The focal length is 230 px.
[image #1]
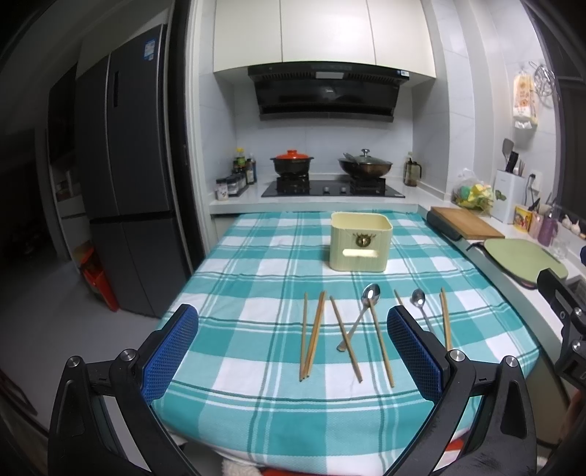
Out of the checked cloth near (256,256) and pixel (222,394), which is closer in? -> pixel (222,394)
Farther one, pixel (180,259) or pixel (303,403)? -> pixel (180,259)
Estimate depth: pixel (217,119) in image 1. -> about 107.1 cm
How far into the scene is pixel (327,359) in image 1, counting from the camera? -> about 33.9 cm
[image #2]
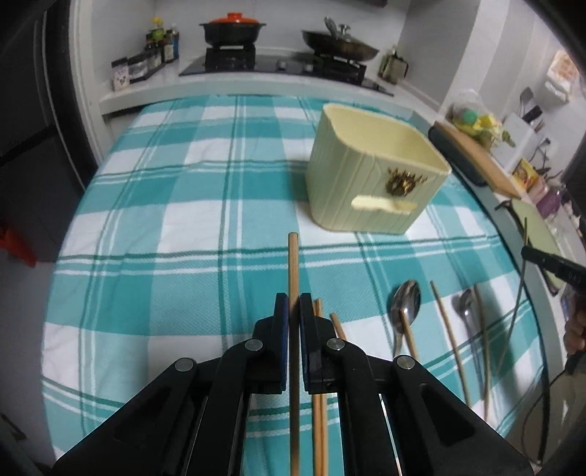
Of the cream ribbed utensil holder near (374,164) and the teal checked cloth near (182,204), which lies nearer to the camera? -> the cream ribbed utensil holder
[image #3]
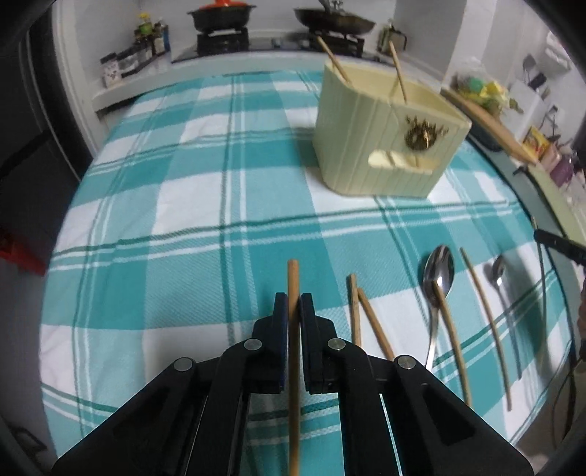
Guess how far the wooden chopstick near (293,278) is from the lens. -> about 13.5 cm
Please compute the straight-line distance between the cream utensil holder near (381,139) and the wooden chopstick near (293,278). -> about 15.0 cm
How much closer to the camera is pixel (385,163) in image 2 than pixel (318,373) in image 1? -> 11.3 cm
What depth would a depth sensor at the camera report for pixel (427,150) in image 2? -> about 26.1 cm
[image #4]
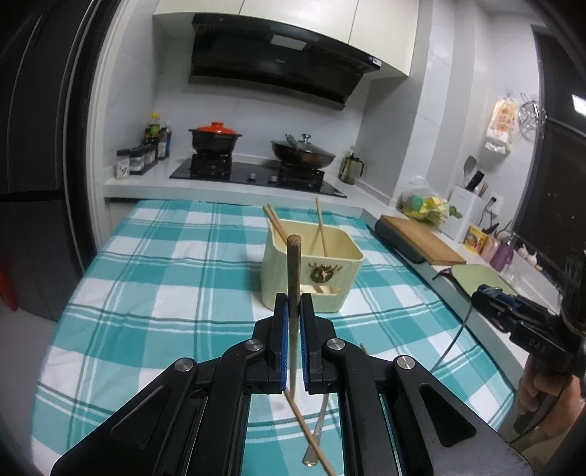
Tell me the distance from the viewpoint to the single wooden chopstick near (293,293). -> about 12.4 cm
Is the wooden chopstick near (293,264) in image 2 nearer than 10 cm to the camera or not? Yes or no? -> no
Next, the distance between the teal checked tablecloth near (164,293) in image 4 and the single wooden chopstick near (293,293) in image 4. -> about 32.6 cm
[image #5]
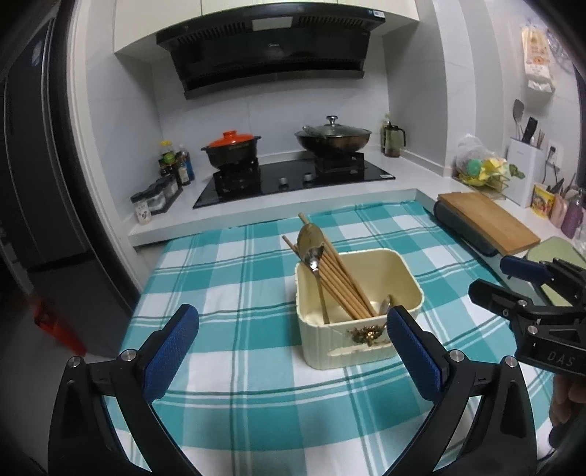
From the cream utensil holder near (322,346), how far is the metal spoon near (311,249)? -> about 12.9 cm
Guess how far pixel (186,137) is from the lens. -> about 99.4 cm
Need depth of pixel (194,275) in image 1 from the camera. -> about 58.3 cm
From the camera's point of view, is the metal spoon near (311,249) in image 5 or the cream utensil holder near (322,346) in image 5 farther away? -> the metal spoon
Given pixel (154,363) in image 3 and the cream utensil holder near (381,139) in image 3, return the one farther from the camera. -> the cream utensil holder near (381,139) in image 3
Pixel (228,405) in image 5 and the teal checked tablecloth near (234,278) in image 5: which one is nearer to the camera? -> pixel (228,405) in image 5
